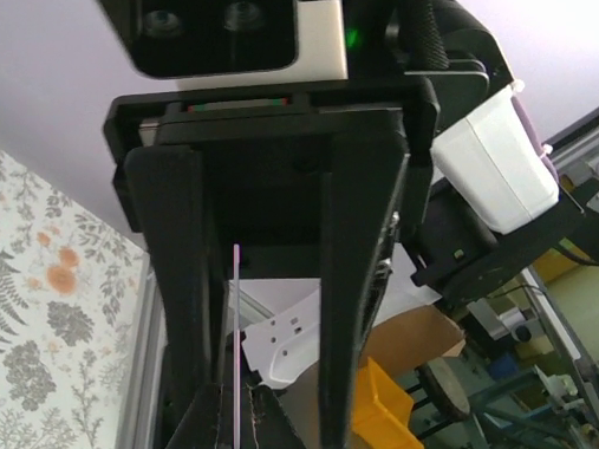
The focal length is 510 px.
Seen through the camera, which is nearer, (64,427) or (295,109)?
(295,109)

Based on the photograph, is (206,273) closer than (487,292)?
Yes

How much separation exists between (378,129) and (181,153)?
0.052 m

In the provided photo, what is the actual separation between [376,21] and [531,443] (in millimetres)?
3794

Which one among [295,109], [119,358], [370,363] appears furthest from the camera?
[370,363]

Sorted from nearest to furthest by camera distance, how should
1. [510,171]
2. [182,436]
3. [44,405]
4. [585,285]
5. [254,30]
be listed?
[182,436]
[254,30]
[510,171]
[44,405]
[585,285]

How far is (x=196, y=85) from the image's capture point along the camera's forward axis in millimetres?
157

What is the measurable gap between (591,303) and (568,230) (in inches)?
156.60

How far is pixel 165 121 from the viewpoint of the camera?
0.477ft

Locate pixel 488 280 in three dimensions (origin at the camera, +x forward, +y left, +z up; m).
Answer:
(0.457, -0.157, -0.047)

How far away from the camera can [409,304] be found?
1.541 feet

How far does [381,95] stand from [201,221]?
6.5cm

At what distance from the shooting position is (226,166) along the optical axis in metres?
0.144

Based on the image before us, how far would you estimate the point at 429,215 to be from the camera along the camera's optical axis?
1.544 ft

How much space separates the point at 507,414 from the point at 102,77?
12.168 ft

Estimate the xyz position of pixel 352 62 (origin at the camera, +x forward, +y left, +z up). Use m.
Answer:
(0.237, -0.023, 0.073)

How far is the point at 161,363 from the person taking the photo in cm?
63.9

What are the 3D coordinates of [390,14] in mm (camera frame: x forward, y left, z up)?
(217, -36, 86)

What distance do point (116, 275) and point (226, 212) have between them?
56.3 centimetres

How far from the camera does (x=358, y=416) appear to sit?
35.87 inches

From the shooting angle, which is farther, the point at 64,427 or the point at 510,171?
the point at 64,427

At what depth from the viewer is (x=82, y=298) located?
590mm

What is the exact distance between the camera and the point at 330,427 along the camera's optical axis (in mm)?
124
